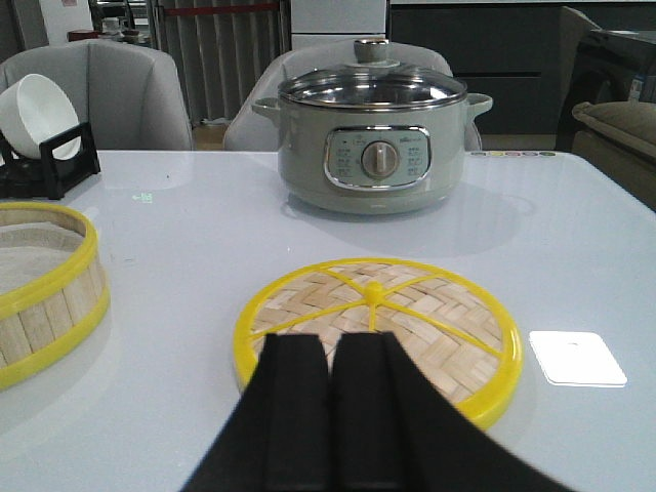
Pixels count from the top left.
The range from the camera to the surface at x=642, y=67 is 158.6 cm.
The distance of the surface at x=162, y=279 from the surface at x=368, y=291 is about 22.2 cm.
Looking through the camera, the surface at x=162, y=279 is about 49.9 cm away.
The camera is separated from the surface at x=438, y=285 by 42.8 cm.
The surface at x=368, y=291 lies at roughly 39.0 cm from the camera.
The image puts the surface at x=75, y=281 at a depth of 39.9 cm.
